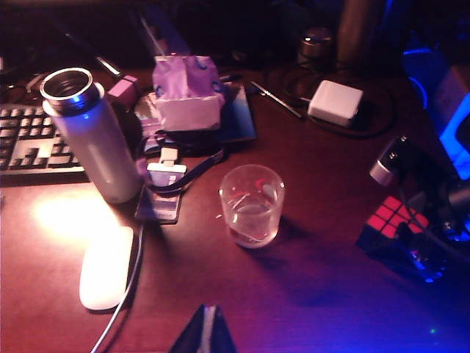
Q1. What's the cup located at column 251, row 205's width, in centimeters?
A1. 7.8 centimeters

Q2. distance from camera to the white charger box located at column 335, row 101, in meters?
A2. 0.592 meters

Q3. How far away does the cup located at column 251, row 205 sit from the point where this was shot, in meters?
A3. 0.479 meters

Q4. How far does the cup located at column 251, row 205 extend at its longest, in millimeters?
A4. 113 millimeters

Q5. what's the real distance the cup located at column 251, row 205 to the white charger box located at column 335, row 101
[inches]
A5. 10.2 inches

